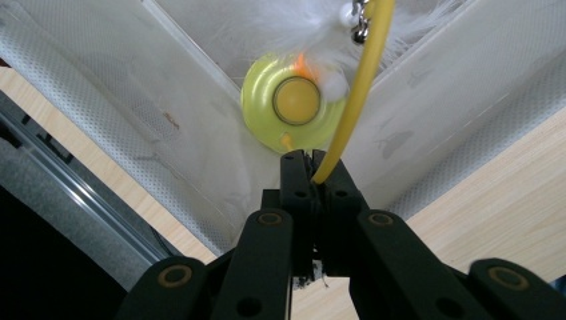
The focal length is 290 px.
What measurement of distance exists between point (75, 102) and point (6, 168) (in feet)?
4.57

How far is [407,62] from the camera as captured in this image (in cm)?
25.5

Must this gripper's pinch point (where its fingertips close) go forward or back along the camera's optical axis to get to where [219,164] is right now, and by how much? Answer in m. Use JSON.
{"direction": "forward", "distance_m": 0.046}

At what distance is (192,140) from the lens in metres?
0.15

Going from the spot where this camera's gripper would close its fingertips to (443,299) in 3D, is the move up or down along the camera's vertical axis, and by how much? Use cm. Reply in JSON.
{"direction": "down", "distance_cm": 1.7}

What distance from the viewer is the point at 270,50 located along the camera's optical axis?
0.27 metres

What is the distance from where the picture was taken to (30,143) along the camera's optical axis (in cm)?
105.2

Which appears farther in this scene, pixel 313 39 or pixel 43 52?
pixel 313 39

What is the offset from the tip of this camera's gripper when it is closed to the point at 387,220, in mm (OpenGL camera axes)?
(17, -8, 40)

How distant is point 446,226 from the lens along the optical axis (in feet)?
1.01

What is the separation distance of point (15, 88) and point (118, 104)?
11.76 inches

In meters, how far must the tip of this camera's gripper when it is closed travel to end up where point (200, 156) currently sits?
0.06

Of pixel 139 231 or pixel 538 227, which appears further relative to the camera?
pixel 139 231

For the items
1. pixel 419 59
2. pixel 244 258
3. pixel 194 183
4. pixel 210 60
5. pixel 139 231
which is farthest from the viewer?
pixel 139 231

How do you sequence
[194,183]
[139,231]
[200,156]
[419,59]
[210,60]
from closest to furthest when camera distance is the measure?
[194,183], [200,156], [419,59], [210,60], [139,231]

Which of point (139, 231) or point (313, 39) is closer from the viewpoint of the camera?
point (313, 39)

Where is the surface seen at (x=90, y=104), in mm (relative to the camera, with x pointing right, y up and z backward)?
(-70, 20, -104)

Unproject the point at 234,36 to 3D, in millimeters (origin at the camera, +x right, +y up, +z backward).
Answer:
(-45, 115, -269)

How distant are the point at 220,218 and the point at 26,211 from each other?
1.24m

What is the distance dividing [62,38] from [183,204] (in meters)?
0.09

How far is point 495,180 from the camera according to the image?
0.29 meters

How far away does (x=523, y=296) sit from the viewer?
52 mm

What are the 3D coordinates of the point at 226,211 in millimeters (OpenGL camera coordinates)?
(-25, -23, -128)

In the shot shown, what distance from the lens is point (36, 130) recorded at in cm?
103.2

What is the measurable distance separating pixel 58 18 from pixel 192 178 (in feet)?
0.32

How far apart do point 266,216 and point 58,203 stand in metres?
1.36

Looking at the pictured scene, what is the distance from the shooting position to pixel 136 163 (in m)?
0.10
